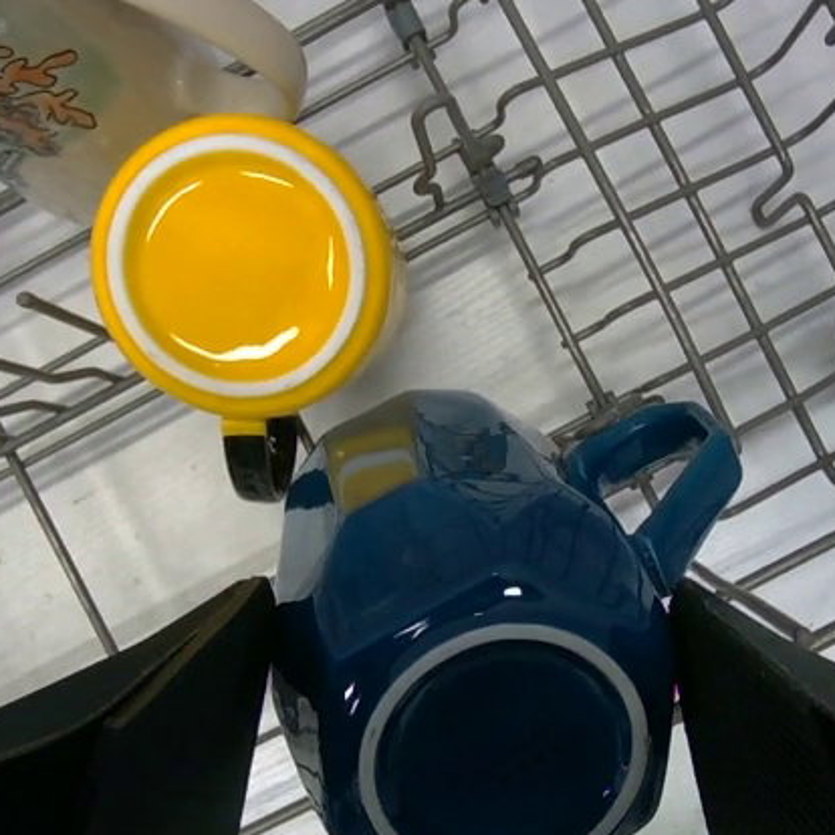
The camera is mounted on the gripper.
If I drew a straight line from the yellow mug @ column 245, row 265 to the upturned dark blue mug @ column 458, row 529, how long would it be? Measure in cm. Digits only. 12.3
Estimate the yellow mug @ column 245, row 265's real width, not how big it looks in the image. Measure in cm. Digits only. 7.9
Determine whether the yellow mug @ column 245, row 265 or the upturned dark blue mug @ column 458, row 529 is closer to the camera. upturned dark blue mug
